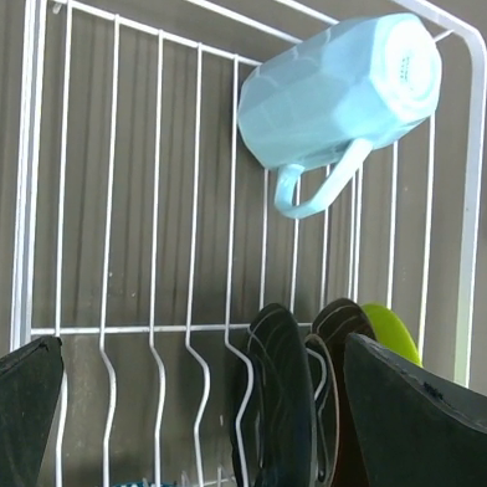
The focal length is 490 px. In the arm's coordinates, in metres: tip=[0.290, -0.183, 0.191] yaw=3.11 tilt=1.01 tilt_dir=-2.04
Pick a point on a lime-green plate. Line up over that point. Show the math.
Lime-green plate: pixel (391, 332)
Where the gripper would land: (45, 317)
Error right in the picture ≈ 0.192 m
Error up in the picture ≈ -0.011 m
Picture right, in the arm's axes = (cos(yaw), sin(yaw)) = (cos(3.11), sin(3.11)) = (-1.000, 0.032)
Picture up, in the arm's axes = (-sin(yaw), cos(yaw)) = (-0.032, -1.000)
Move = error right × picture right + error up × picture up = 0.192 × (-1.000, 0.032) + (-0.011) × (-0.032, -1.000) = (-0.192, 0.017) m
Target = tip + move = (0.290, -0.183) + (-0.192, 0.017) = (0.098, -0.166) m
Length of the move = √((-0.192)² + 0.017²) = 0.193 m
Lined up before moving (within 0.02 m)? 0.193 ≥ 0.02, so no
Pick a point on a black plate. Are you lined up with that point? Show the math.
Black plate: pixel (281, 416)
Where the gripper would land: (45, 317)
Error right in the picture ≈ 0.093 m
Error up in the picture ≈ -0.049 m
Picture right, in the arm's axes = (cos(yaw), sin(yaw)) = (cos(3.11), sin(3.11)) = (-1.000, 0.032)
Picture up, in the arm's axes = (-sin(yaw), cos(yaw)) = (-0.032, -1.000)
Move = error right × picture right + error up × picture up = 0.093 × (-1.000, 0.032) + (-0.049) × (-0.032, -1.000) = (-0.091, 0.052) m
Target = tip + move = (0.290, -0.183) + (-0.091, 0.052) = (0.199, -0.131) m
Length of the move = √((-0.091)² + 0.052²) = 0.105 m
Lined up (within 0.02 m)? 0.105 ≥ 0.02, so no
